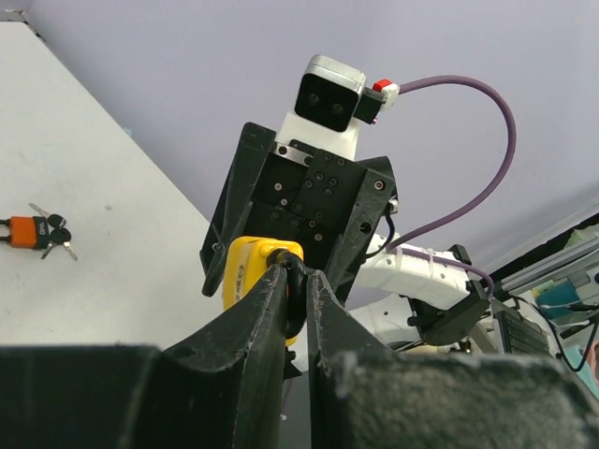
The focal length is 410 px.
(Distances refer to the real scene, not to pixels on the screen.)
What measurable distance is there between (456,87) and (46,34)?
2.730 feet

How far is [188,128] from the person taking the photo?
86.1cm

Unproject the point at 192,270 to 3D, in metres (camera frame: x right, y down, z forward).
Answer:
(-0.202, 0.088, 0.773)

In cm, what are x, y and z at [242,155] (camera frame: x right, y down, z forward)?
(-3.7, -4.6, 27.1)

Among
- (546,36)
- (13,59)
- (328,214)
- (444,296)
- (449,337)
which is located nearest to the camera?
(328,214)

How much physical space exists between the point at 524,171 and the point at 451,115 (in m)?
0.188

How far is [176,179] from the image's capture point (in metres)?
0.917

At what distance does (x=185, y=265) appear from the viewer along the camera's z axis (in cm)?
76.7

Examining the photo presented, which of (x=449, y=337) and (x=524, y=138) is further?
(x=524, y=138)

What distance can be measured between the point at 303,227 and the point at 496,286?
0.653 m

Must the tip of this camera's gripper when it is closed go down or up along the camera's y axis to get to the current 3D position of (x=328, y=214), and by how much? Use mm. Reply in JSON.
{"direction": "up", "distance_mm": 26}

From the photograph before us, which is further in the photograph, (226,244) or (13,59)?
(13,59)

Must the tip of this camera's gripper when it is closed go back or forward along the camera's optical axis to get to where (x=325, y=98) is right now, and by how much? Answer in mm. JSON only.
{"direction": "forward", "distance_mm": 132}

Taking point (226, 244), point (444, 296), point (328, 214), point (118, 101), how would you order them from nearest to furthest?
point (226, 244), point (328, 214), point (444, 296), point (118, 101)

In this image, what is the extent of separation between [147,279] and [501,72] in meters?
0.713

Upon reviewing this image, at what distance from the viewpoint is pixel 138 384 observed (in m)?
0.033

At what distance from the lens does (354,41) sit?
724mm

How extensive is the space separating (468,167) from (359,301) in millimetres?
376

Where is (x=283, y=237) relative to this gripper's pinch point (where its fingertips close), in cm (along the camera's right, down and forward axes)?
(-1.1, -1.0, 14.2)

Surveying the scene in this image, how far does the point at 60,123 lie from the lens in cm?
72.7

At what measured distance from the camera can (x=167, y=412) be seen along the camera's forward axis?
38 mm

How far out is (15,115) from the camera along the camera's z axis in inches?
26.23

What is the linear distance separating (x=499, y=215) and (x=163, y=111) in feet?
2.417

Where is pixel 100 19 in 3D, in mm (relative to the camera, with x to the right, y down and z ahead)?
(-392, -405, 808)

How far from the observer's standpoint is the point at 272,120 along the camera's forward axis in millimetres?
811

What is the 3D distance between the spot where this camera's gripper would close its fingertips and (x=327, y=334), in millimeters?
65

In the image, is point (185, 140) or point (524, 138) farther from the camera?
point (185, 140)
